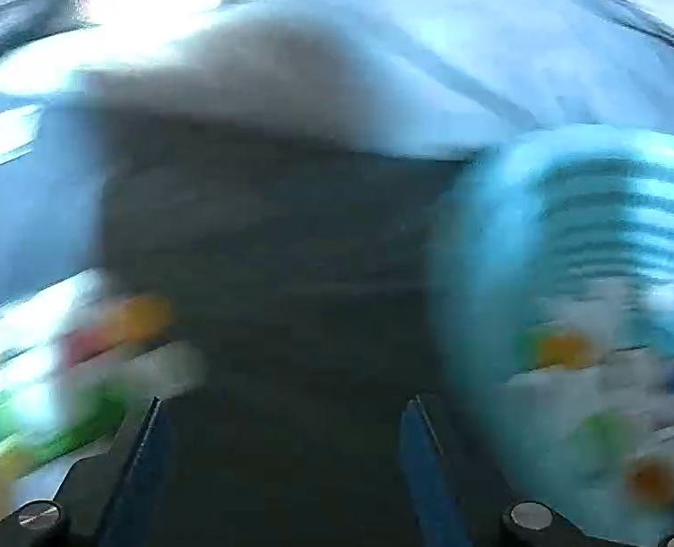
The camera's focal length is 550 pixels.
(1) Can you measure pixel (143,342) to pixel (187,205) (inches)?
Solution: 6.1 inches
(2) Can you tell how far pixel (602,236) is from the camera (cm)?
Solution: 39.1 centimetres
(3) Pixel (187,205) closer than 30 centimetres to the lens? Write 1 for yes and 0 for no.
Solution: 0
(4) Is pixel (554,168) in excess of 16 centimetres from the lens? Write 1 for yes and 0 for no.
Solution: 1
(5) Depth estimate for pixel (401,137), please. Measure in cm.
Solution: 52.1 centimetres
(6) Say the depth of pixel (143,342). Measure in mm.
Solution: 325 millimetres
